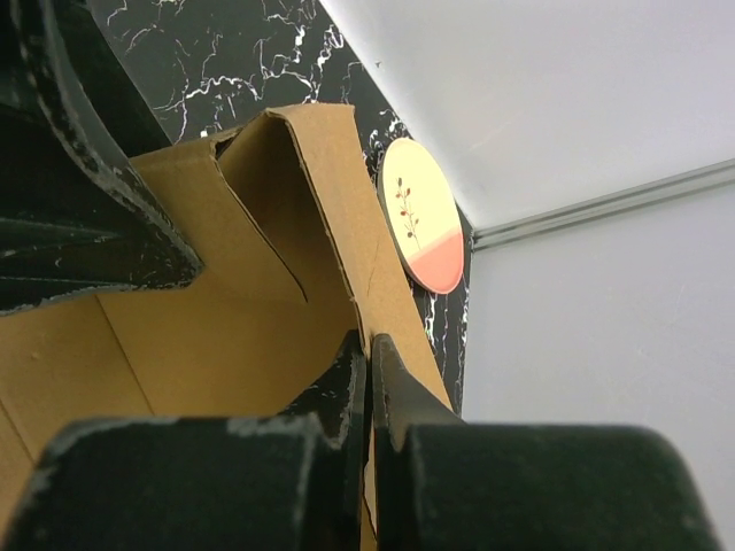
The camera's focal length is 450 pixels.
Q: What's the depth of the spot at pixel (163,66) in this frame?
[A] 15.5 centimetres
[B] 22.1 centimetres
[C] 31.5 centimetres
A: C
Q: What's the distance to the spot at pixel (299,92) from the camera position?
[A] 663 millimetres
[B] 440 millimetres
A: B
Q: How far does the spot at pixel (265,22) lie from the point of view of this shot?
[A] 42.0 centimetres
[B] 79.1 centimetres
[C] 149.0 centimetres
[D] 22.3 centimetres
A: A
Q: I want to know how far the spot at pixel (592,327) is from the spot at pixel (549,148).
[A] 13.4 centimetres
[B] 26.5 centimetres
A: B
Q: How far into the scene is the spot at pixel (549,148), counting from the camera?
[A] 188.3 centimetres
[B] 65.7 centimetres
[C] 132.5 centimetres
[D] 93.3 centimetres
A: B
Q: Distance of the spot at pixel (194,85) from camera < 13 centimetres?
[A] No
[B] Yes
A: A
